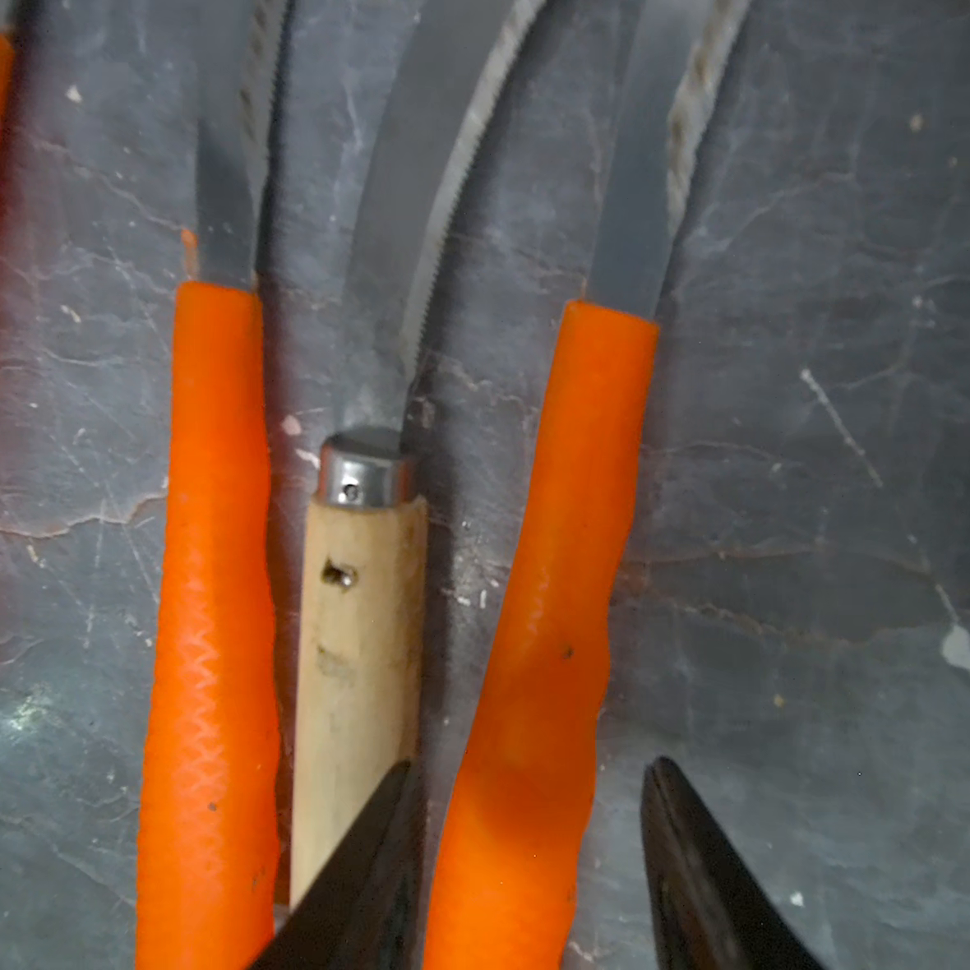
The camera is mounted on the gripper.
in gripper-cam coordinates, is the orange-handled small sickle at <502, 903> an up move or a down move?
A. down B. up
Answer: A.
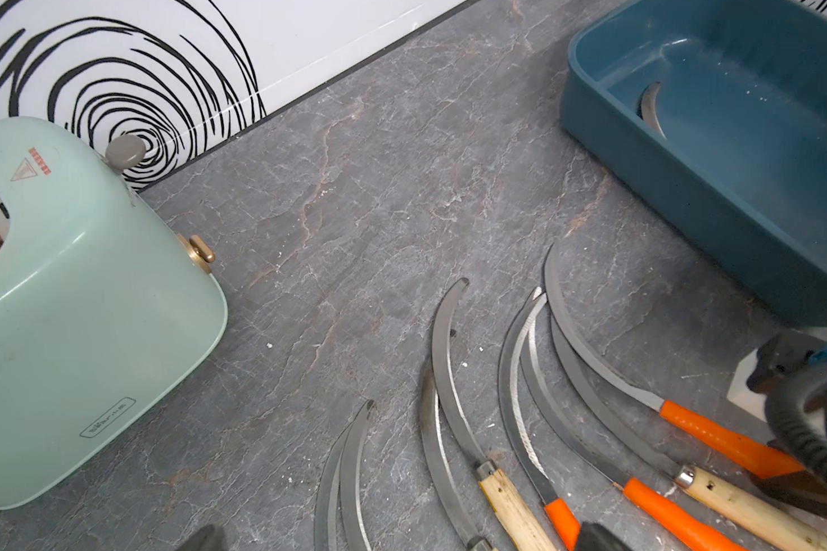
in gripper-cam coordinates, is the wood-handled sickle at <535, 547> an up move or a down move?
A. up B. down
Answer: B.
